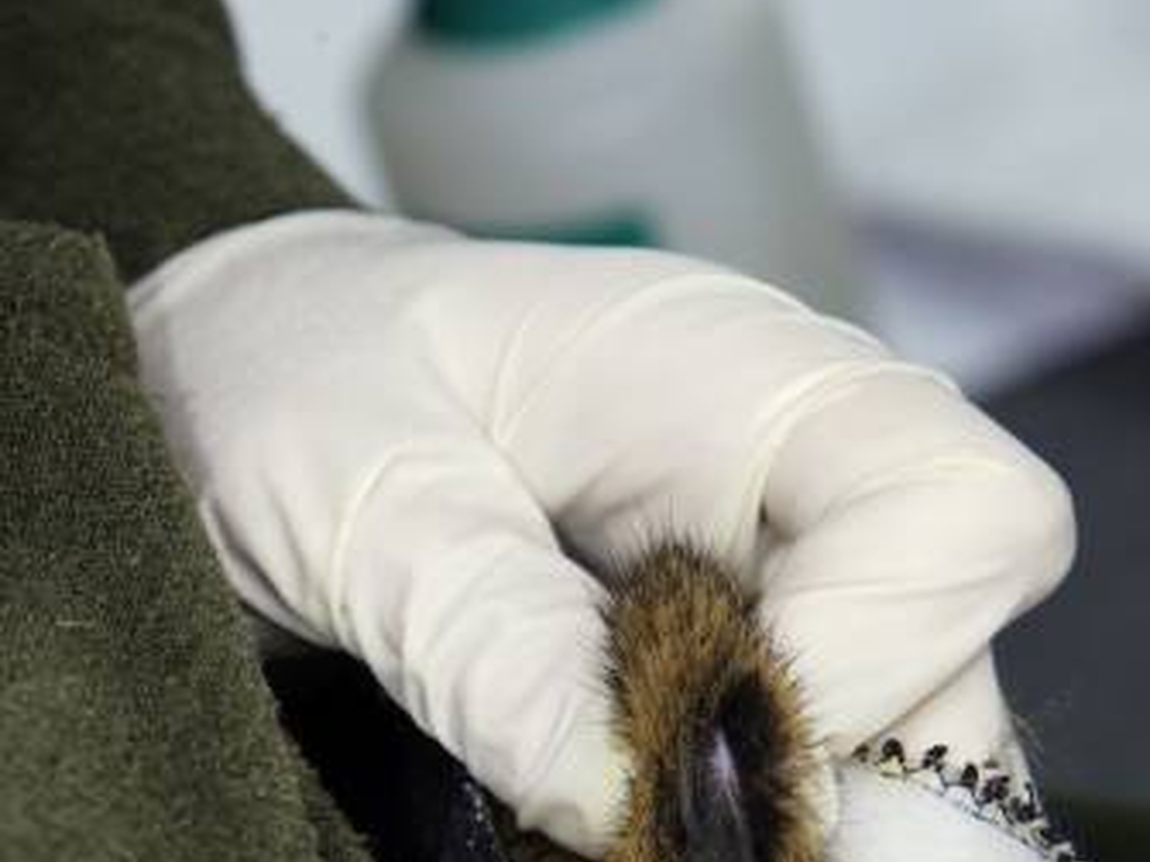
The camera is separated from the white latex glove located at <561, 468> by 21.8 inches.
